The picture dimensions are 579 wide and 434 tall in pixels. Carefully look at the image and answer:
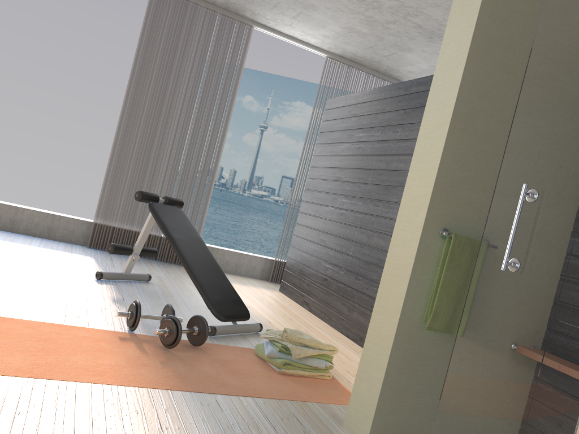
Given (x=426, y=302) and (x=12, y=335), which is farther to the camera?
(x=12, y=335)

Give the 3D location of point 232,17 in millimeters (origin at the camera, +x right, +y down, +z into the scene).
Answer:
(-608, -2138, 5363)

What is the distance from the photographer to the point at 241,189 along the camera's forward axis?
35282 mm

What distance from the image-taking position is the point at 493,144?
2.21m

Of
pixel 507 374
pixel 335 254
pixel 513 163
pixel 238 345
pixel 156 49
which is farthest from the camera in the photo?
pixel 156 49

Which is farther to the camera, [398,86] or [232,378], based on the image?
[398,86]

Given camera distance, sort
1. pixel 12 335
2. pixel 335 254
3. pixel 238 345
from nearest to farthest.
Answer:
1. pixel 12 335
2. pixel 238 345
3. pixel 335 254

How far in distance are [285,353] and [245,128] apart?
110 feet

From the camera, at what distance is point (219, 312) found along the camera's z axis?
3.22m

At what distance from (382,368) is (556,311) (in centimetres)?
84

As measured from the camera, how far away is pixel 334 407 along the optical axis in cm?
246

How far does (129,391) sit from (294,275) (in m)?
3.20

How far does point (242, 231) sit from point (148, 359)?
32.8m

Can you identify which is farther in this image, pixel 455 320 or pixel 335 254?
pixel 335 254

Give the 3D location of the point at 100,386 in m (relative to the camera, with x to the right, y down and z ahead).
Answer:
(-0.77, 0.69, 2.04)

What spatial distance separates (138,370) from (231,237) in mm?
33191

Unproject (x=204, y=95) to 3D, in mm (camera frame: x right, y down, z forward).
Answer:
(-906, -1306, 5375)

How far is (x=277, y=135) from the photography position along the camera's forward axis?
35004 millimetres

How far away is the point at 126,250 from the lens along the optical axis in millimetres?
3912

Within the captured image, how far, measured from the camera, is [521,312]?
1621mm

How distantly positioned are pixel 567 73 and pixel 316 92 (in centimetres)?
3408

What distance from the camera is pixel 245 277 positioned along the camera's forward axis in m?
5.76

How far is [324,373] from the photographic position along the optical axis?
283cm
